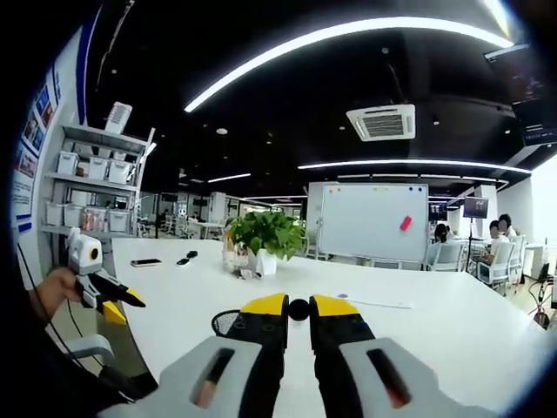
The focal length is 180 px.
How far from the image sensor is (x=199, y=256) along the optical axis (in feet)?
3.325

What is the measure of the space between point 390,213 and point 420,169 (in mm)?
4104

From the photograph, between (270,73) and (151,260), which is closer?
(151,260)

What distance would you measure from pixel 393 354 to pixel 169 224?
6294 mm

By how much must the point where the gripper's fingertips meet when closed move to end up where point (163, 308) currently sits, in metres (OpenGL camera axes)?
(-0.347, -0.196, -0.214)

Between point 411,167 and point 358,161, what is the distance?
5.303 feet

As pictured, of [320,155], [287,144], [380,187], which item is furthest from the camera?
[320,155]

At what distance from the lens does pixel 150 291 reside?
40.8 cm

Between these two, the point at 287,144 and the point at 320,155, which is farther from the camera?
the point at 320,155

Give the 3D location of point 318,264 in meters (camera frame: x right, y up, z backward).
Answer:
(0.168, -0.331, -1.138)

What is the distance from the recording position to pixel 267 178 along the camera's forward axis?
17.617 ft

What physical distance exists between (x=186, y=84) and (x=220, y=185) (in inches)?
154.84

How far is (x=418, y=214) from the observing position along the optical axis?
44.71 inches

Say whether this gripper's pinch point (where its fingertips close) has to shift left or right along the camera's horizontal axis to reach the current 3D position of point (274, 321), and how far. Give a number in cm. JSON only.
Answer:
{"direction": "left", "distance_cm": 1.9}

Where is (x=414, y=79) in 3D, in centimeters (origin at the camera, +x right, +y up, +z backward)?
(149.8, 162.3, -140.3)

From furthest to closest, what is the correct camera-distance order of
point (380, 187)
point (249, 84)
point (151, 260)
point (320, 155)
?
1. point (320, 155)
2. point (249, 84)
3. point (380, 187)
4. point (151, 260)

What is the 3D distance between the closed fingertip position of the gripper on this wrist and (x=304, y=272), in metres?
0.836

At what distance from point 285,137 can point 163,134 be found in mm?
2804

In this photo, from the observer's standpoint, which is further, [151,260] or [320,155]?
[320,155]

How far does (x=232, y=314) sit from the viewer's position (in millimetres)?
257

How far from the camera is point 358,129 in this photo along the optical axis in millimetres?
2461

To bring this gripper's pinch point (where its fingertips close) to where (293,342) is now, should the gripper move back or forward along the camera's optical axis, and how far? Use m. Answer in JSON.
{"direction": "forward", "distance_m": 0.185}

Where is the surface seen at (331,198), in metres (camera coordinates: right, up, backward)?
(0.335, 0.124, -1.544)

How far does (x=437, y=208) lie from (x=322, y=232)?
2.532 meters

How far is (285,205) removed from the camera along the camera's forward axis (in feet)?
16.635

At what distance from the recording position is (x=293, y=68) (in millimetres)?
1705

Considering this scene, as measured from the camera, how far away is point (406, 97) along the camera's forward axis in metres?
1.767
